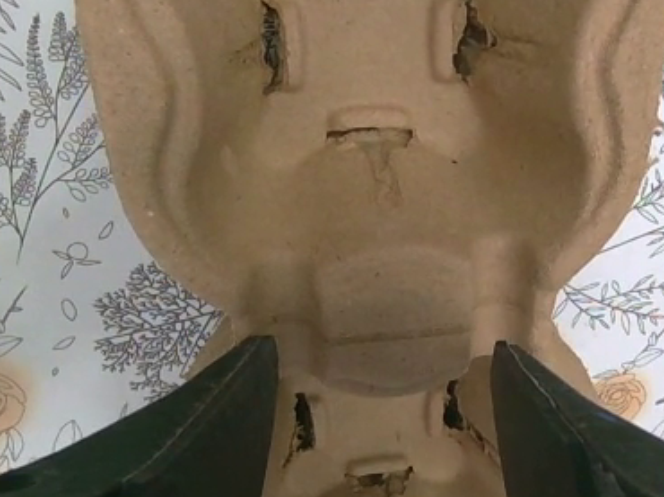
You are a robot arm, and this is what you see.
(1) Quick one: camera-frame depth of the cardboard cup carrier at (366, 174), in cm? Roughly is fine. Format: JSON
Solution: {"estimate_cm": 16}
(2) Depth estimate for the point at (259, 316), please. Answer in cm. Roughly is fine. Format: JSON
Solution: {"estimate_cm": 15}
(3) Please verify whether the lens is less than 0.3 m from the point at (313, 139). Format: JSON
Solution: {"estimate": true}
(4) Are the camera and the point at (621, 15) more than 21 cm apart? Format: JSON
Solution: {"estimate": false}
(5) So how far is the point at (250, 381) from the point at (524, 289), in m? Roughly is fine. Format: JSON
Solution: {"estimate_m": 0.06}
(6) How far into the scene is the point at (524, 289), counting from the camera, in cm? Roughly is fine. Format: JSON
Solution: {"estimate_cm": 14}
